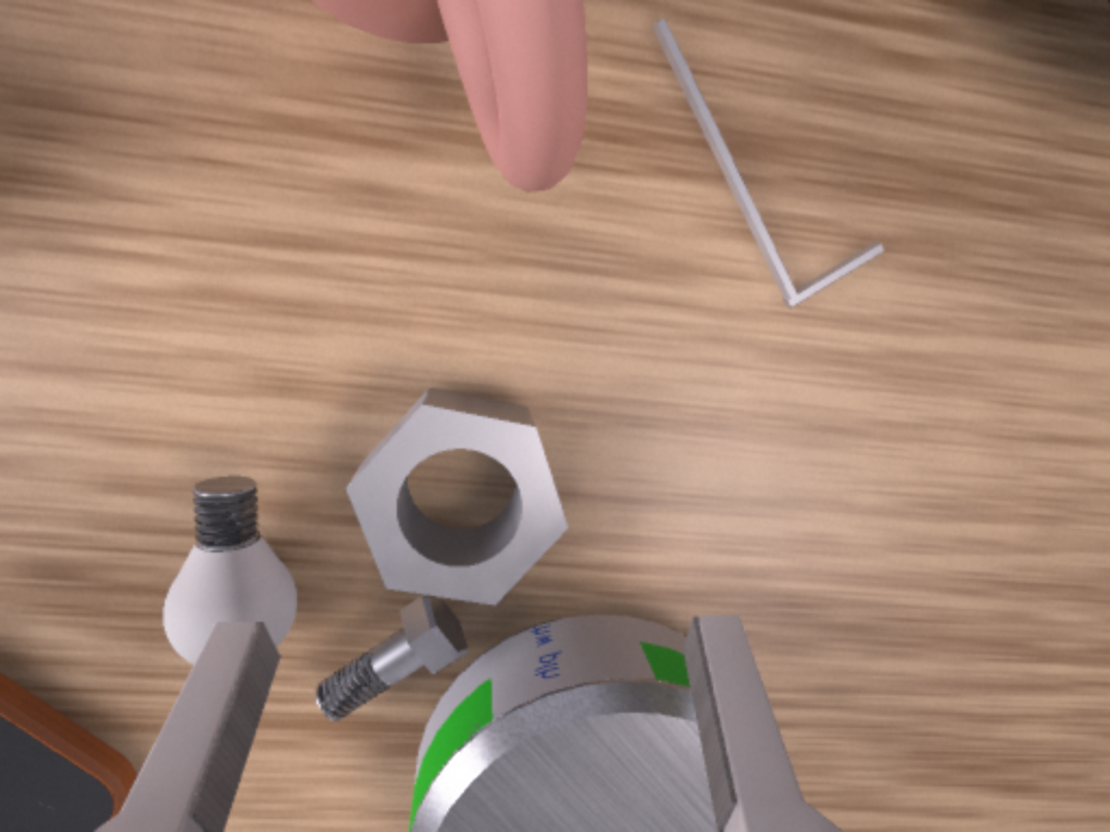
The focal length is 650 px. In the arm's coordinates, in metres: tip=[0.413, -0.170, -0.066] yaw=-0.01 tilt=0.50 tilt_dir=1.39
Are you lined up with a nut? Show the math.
Nut: pixel (447, 549)
Going straight down, the gripper lands at: (481, 576)
Gap right in the picture ≈ -0.007 m
Gap up in the picture ≈ 0.003 m
Picture right, in the arm's axes = (cos(yaw), sin(yaw)) = (cos(-0.01), sin(-0.01)) = (1.000, -0.010)
Picture up, in the arm's axes = (-sin(yaw), cos(yaw)) = (0.010, 1.000)
Move = gap right × picture right + gap up × picture up = -0.007 × (1.000, -0.010) + 0.003 × (0.010, 1.000) = (-0.007, 0.003) m
New position = tip + move = (0.413, -0.170) + (-0.007, 0.003) = (0.406, -0.167) m
Distance to move = √((-0.007)² + 0.003²) = 0.008 m
Lined up (within 0.02 m)? 0.008 < 0.02, so yes
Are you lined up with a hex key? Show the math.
Hex key: pixel (742, 191)
Going straight down, the gripper lands at: (481, 576)
Gap right in the picture ≈ 0.058 m
Gap up in the picture ≈ 0.078 m
Picture right, in the arm's axes = (cos(yaw), sin(yaw)) = (cos(-0.01), sin(-0.01)) = (1.000, -0.010)
Picture up, in the arm's axes = (-sin(yaw), cos(yaw)) = (0.010, 1.000)
Move = gap right × picture right + gap up × picture up = 0.058 × (1.000, -0.010) + 0.078 × (0.010, 1.000) = (0.059, 0.077) m
New position = tip + move = (0.413, -0.170) + (0.059, 0.077) = (0.472, -0.093) m
Distance to move = √(0.059² + 0.077²) = 0.097 m
Lined up (within 0.02 m)? 0.097 ≥ 0.02, so no
